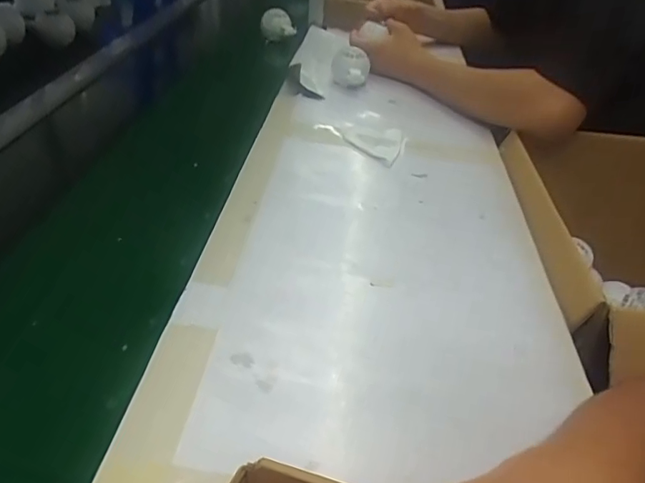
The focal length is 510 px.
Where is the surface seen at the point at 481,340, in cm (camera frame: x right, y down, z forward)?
(13.6, 8.5, 43.9)

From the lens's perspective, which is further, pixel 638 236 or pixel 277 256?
pixel 638 236

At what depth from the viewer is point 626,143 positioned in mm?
729

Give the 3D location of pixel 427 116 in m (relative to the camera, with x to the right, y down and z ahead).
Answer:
(0.168, -0.200, 0.816)

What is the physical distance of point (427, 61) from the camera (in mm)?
826

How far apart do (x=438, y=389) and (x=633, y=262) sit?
67.1 centimetres

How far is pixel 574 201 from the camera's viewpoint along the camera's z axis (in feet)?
2.641

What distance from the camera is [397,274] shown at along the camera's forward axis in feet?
1.643

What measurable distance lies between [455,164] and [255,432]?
0.460 m

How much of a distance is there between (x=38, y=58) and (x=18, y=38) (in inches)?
1.76

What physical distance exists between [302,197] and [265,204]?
4.5cm

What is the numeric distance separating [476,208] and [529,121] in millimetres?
227

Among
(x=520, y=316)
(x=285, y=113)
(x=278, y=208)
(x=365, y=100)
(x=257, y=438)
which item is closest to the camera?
(x=257, y=438)

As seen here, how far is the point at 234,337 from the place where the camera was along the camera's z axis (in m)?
0.404

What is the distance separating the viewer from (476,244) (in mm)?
550

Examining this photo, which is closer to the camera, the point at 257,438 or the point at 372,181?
the point at 257,438

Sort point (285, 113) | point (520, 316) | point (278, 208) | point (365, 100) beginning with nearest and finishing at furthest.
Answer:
point (520, 316) → point (278, 208) → point (285, 113) → point (365, 100)

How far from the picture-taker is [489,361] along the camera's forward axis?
1.384 feet

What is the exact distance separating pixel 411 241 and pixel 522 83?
0.299 m

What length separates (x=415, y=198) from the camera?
1.985ft

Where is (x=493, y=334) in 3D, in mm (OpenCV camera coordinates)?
(148, 80, 444)

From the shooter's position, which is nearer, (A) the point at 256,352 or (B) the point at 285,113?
(A) the point at 256,352

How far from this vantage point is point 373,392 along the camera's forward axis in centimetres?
38.1
